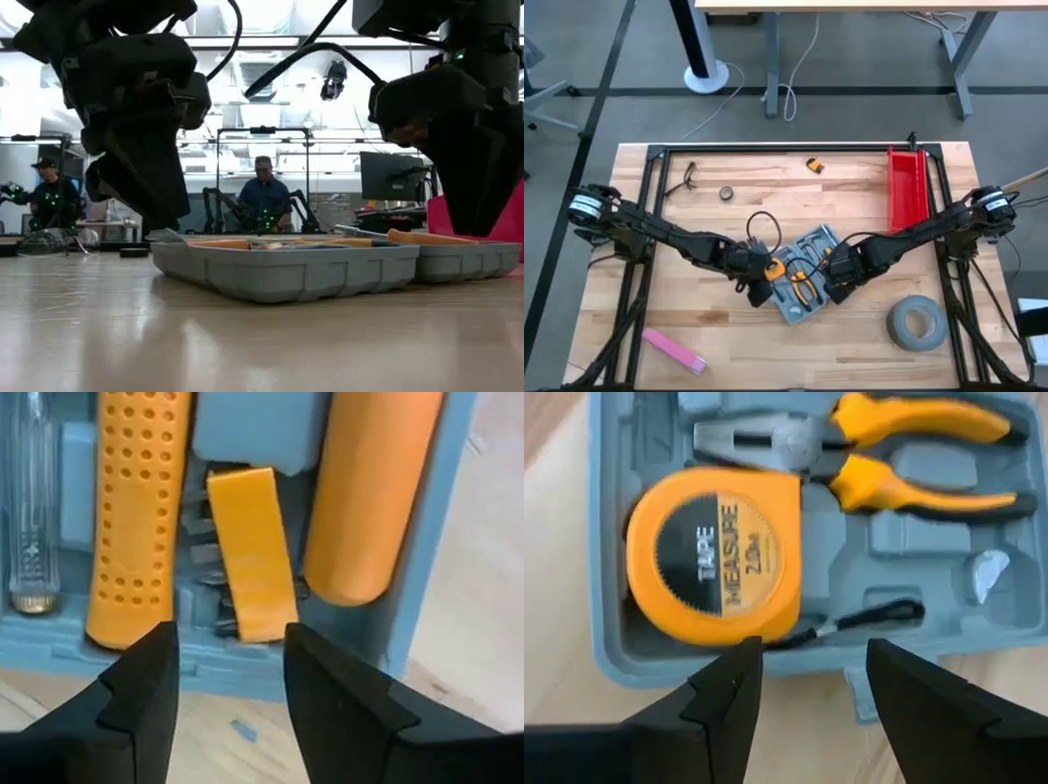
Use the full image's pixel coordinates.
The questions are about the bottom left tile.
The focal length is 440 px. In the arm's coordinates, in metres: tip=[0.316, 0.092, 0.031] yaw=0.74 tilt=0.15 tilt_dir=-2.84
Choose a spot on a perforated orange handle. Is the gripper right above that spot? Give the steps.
Perforated orange handle: pixel (139, 478)
Spot straight below the gripper: (249, 620)
Error right in the image ≈ -0.028 m
Error up in the image ≈ 0.039 m
Image right, in the arm's axes = (cos(yaw), sin(yaw)) = (cos(0.74), sin(0.74)) = (0.738, 0.674)
Image up, in the arm's axes = (-sin(yaw), cos(yaw)) = (-0.674, 0.738)
Move = error right × image right + error up × image up = -0.028 × (0.738, 0.674) + 0.039 × (-0.674, 0.738) = (-0.047, 0.010) m
Target = tip + move = (0.316, 0.092) + (-0.047, 0.010) = (0.269, 0.102) m
Distance to move = √((-0.047)² + 0.010²) = 0.048 m
Lined up (within 0.02 m)? 0.048 ≥ 0.02, so no
